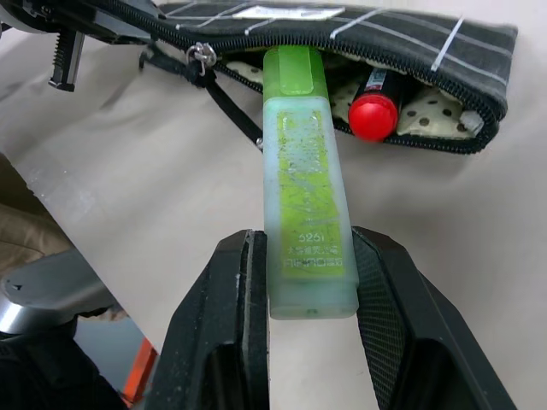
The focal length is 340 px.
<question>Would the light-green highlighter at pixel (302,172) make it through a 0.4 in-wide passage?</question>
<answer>nope</answer>
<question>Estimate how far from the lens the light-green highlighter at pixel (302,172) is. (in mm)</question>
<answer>102 mm</answer>
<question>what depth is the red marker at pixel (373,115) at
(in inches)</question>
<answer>5.0 in</answer>
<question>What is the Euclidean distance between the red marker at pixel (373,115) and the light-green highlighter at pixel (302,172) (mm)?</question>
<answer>44 mm</answer>
